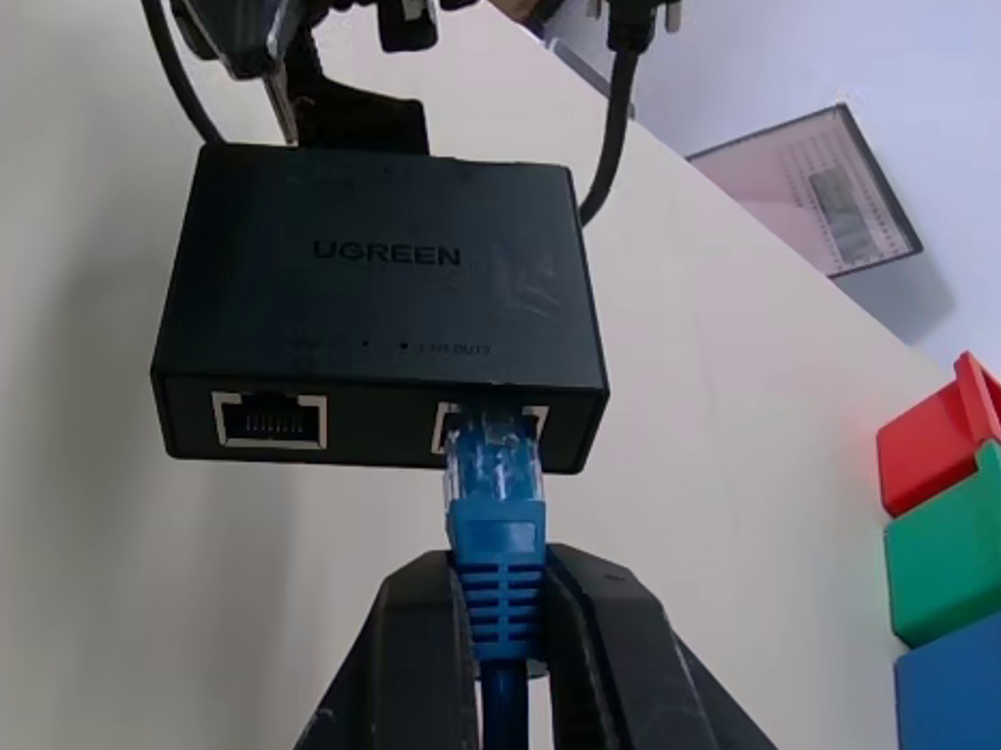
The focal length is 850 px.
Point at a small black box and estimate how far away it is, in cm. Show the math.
Pixel: (359, 293)
Opposite edges: (169, 299), (594, 318)
Size in pixels = sqrt((594 - 169)^2 + (318 - 299)^2) = 425 px
Real size: about 6.5 cm
Distance = focal length * real size / size in pixels = 850 * 6.5 / 425 = 13.0 cm
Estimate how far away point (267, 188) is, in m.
0.14
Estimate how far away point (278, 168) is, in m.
0.15
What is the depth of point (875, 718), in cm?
39.3
